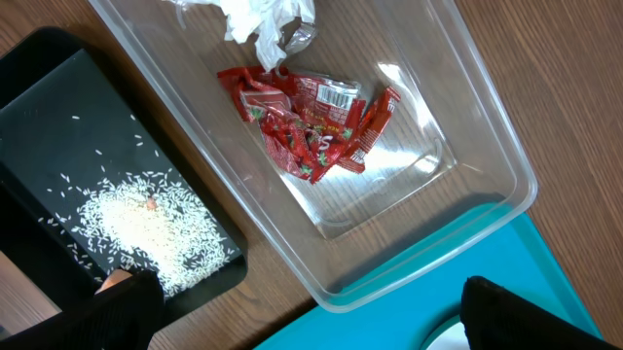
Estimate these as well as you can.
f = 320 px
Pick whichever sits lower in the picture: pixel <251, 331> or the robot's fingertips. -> pixel <251, 331>
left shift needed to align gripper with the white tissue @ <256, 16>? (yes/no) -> yes
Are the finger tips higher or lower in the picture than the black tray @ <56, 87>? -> lower
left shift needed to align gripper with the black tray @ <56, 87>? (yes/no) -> yes
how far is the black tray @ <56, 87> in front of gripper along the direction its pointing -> 226 millimetres
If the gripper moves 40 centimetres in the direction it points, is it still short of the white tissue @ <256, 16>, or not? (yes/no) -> no
